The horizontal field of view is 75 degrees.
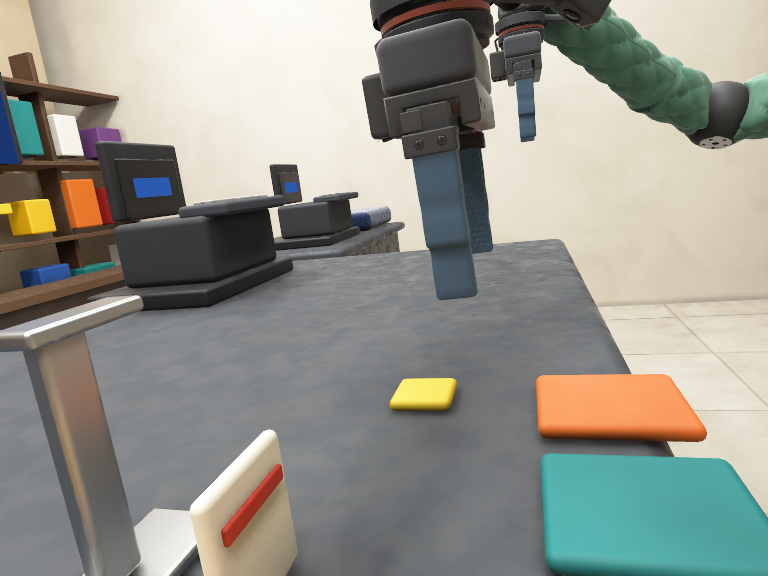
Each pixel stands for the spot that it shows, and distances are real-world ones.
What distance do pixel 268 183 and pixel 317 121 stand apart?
0.592 m

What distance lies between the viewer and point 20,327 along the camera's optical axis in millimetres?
193

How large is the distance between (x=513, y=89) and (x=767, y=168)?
1531 mm

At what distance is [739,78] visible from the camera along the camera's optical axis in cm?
284.4

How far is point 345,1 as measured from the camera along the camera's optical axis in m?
3.310

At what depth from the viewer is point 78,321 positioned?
0.669 ft

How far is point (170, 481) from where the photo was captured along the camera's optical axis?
1.127 feet

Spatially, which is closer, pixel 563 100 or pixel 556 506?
pixel 556 506

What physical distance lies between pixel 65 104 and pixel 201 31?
1.380m

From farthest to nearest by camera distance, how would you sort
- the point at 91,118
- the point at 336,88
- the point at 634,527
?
the point at 91,118
the point at 336,88
the point at 634,527

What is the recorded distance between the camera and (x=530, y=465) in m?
0.310

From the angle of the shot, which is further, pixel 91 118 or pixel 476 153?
pixel 91 118

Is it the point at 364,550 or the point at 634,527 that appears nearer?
the point at 634,527

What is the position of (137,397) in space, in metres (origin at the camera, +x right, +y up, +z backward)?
(-0.250, -0.111, -0.510)

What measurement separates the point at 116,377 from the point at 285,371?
0.212m

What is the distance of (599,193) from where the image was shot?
10.396 ft

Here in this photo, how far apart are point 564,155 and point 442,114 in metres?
3.232

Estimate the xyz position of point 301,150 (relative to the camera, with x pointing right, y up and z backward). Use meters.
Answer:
(-0.594, 0.990, -3.620)

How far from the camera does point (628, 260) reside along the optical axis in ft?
10.540

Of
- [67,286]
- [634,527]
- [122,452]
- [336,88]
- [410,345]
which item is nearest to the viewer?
[634,527]

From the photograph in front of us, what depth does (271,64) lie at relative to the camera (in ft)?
11.600

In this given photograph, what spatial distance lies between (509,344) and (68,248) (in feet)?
12.797

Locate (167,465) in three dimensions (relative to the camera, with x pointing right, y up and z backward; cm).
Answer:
(-15.7, -12.9, -36.6)
